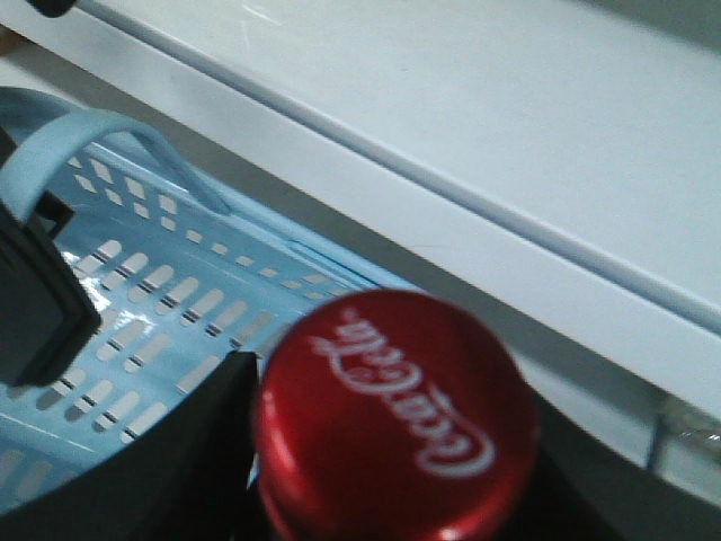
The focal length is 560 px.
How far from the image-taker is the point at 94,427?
0.339 metres

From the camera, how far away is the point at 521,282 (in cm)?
21.5

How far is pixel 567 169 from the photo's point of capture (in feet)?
0.745

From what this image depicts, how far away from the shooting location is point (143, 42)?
261 mm

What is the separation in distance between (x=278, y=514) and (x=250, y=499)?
0.039m

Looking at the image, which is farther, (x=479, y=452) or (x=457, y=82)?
(x=457, y=82)

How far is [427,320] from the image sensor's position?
0.273 feet

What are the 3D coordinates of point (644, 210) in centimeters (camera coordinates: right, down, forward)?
(10.9, -1.6, 21.7)

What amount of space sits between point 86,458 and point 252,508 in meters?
0.276

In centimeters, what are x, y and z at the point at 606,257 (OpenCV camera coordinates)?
(8.7, 0.3, 20.0)

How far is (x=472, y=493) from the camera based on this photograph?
0.097 metres

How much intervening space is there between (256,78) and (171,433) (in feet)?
0.628

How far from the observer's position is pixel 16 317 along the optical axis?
131mm

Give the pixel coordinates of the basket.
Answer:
(170, 293)

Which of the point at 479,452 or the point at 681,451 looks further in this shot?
the point at 681,451

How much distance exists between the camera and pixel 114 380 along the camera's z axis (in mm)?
353

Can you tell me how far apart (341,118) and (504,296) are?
0.323ft

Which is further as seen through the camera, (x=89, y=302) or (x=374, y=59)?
(x=374, y=59)
